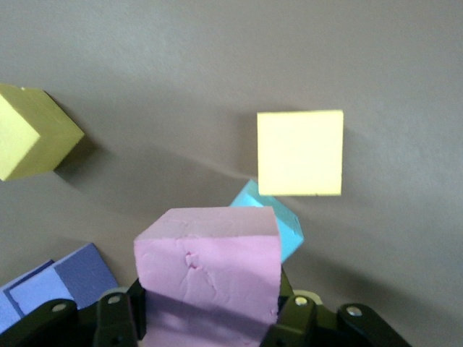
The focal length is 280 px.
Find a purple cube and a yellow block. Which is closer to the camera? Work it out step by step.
Purple cube: at (58, 285), depth: about 25.8 cm
Yellow block: at (299, 152), depth: about 20.2 cm
Comparison: 20.2 < 25.8
Closer: yellow block
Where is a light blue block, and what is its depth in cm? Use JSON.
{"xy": [286, 224], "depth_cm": 22.3}
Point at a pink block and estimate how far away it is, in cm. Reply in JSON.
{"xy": [207, 268], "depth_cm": 11.3}
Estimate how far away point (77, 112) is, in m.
0.29
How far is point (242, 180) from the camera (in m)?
0.28
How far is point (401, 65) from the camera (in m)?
0.24
